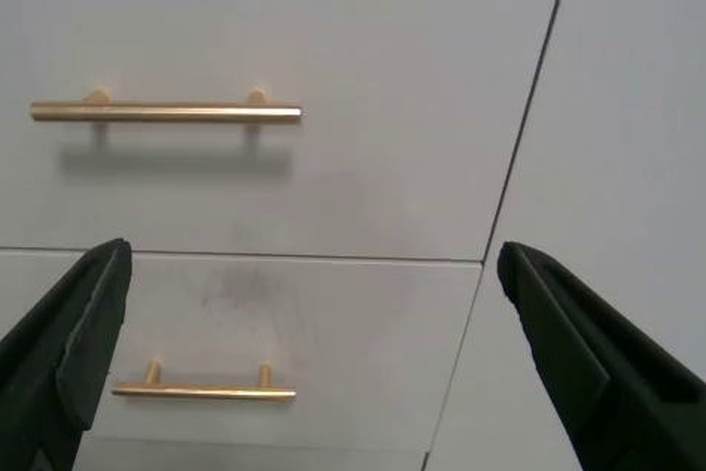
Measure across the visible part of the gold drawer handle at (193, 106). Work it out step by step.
True size ≈ 15.7 cm
Edges: (30, 105), (300, 108)
Size in the image = √((300 − 30)² + (108 − 105)²) = 270 px
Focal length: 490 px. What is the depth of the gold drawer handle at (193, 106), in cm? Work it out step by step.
Distance = focal length × true size ÷ size in the image = 490 × 15.7 ÷ 270 = 28.5 cm
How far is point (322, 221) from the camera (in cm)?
35.9
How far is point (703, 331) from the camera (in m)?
0.427
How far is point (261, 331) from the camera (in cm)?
42.7
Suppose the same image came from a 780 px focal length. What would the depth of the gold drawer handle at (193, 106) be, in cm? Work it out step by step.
Distance = focal length × true size ÷ size in the image = 780 × 15.7 ÷ 270 = 45.4 cm
